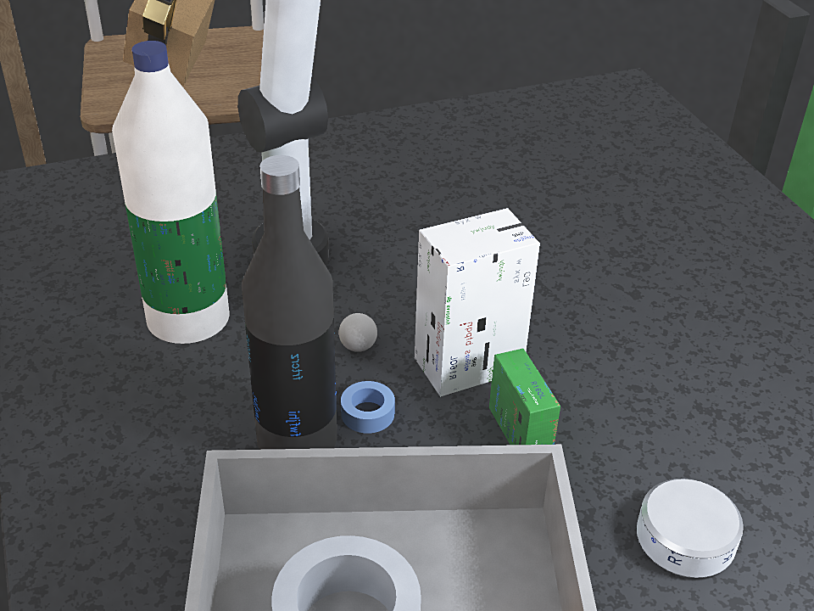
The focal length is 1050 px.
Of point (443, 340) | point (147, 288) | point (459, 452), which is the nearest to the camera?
point (459, 452)

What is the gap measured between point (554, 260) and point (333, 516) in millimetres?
449

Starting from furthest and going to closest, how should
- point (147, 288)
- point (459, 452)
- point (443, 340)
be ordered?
point (147, 288) > point (443, 340) > point (459, 452)

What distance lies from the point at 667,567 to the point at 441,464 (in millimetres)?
208

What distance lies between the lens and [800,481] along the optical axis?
96.4 centimetres

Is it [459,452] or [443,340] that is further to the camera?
[443,340]

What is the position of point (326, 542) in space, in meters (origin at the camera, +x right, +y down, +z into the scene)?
(-0.064, 0.190, 0.836)

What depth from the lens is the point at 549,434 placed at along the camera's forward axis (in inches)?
37.48

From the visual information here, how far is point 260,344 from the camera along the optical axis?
0.88 metres

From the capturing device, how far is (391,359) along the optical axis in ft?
3.54

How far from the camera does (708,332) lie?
1124 mm

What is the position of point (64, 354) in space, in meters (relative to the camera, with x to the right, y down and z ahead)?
(-0.352, 0.050, 1.075)

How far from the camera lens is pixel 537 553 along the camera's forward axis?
2.924ft

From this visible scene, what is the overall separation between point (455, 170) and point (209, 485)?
2.116 feet

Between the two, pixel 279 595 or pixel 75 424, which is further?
pixel 75 424

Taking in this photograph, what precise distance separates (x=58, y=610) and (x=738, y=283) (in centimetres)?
79.3

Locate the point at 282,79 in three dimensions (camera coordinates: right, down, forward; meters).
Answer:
(-0.121, -0.220, 1.018)

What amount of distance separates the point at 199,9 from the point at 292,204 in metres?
0.56

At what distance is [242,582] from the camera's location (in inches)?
33.95

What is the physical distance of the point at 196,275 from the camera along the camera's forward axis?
1042mm

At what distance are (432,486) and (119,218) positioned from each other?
57.6 cm

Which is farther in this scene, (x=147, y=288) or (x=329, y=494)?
(x=147, y=288)

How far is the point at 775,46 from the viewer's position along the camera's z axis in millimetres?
2242
